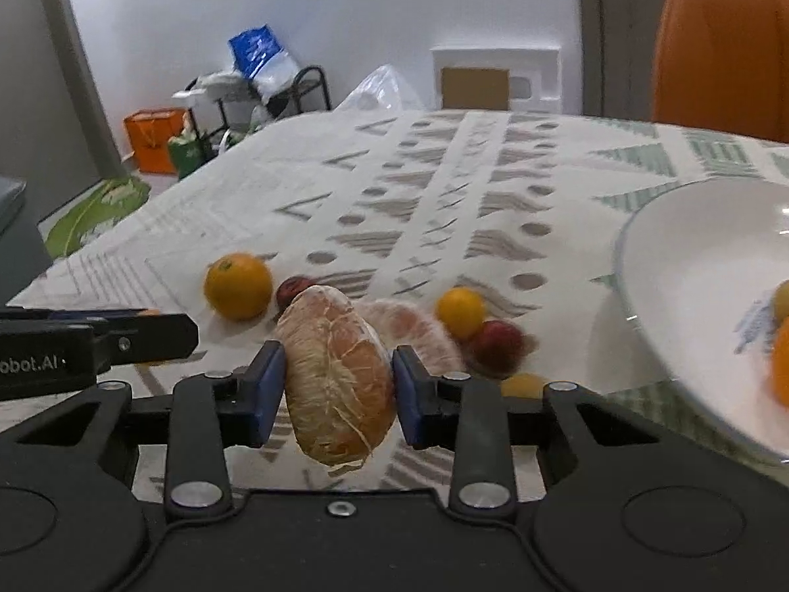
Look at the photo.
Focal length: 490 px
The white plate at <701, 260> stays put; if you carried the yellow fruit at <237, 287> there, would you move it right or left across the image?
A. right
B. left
A
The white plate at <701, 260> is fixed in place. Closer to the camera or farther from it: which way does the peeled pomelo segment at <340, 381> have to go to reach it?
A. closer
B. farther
B
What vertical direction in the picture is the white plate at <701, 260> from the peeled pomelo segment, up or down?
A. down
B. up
B
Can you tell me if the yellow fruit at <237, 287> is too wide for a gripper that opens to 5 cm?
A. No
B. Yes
A
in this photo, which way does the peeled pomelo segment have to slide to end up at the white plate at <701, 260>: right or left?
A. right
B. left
A
